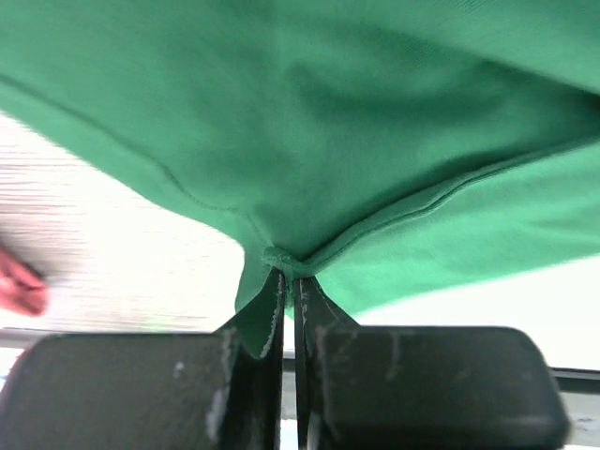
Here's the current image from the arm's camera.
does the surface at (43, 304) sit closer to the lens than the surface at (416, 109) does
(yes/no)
No.
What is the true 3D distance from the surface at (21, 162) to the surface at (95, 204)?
3.6 cm.
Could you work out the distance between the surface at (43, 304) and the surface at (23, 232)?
5.2 cm.
